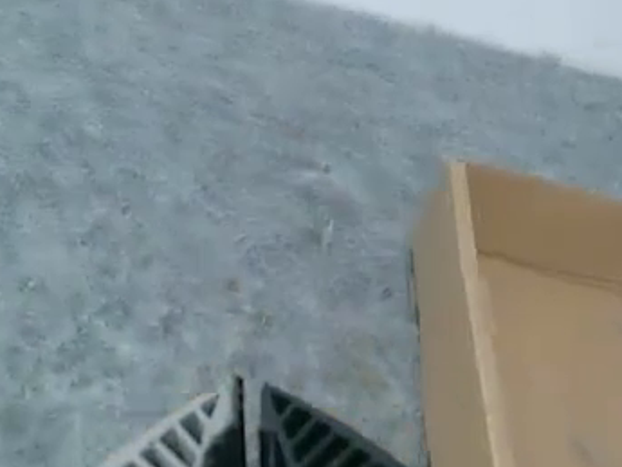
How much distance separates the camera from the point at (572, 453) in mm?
roughly 255 millimeters
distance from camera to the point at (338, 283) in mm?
roughly 287 millimeters
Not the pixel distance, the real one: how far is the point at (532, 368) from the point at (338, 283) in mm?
roughly 74 millimeters
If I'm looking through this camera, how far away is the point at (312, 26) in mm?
roughly 413 millimeters
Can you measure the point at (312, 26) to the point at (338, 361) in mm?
roughly 209 millimeters
